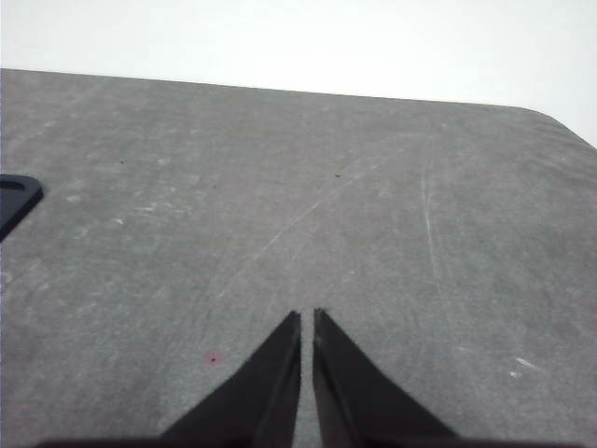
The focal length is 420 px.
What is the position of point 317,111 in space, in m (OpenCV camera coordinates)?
(0.016, -0.166, 0.628)

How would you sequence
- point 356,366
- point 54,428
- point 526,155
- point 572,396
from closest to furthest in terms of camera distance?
point 356,366 → point 54,428 → point 572,396 → point 526,155

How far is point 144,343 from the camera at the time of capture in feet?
0.84

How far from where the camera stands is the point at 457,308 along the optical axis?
30.5cm

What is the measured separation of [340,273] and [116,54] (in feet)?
1.80

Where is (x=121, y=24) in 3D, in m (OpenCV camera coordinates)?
(-0.276, -0.296, 0.633)

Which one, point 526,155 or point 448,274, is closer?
point 448,274

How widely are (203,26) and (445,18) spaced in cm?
36.8

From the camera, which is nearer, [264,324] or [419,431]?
[419,431]

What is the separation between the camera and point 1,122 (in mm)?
492

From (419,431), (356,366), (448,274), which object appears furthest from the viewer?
(448,274)

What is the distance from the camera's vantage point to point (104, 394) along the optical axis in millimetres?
226

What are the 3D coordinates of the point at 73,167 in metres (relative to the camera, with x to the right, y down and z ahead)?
(-0.232, -0.055, 0.422)

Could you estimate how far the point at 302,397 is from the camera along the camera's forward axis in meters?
0.24

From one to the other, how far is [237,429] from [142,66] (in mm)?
705

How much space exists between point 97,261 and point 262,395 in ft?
0.90

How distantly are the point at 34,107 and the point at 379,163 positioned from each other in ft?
1.45

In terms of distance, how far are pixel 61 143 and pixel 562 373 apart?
0.51 meters

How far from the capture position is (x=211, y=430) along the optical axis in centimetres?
6.8

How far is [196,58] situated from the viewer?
0.66 m

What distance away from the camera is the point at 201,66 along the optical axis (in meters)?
0.67

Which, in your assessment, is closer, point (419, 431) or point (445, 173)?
point (419, 431)

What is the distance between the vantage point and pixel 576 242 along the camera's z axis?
1.288ft
